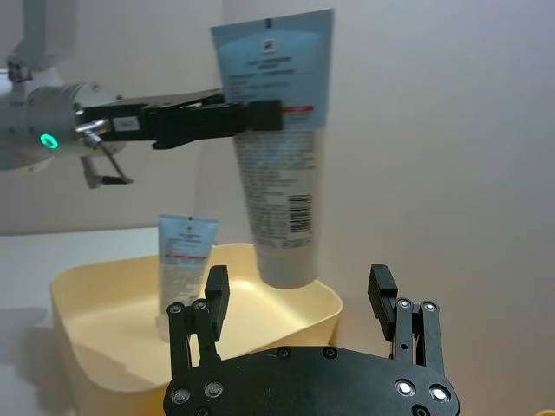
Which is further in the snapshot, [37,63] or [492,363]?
[492,363]

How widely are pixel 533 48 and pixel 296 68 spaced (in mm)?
280

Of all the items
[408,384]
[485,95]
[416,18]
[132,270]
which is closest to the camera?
[408,384]

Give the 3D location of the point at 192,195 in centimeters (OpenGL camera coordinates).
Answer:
(-21.9, 3.2, -86.6)

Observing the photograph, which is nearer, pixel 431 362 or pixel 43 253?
pixel 431 362

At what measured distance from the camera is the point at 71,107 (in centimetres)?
25.0

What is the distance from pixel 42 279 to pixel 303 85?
0.560 metres

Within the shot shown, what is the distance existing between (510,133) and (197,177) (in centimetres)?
67.5

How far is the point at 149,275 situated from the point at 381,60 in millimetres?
462

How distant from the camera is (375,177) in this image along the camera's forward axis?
46.5 centimetres

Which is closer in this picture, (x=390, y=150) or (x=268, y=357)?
(x=268, y=357)

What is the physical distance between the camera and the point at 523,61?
1.083ft

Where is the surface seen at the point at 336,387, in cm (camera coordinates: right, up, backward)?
(1.8, -5.8, -10.8)

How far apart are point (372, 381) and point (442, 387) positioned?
0.022 meters

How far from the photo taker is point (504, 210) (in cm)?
34.7

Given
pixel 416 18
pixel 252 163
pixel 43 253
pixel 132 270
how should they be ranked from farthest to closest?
pixel 43 253, pixel 132 270, pixel 416 18, pixel 252 163

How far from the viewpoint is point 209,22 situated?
0.764 metres

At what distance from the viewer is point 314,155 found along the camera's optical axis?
20.7 cm

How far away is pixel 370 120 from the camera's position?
0.469 m

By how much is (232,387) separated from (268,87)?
0.156 m

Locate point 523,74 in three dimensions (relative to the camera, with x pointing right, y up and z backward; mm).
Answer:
(239, 131, -330)

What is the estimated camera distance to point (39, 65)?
0.272 meters

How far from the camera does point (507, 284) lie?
13.61 inches
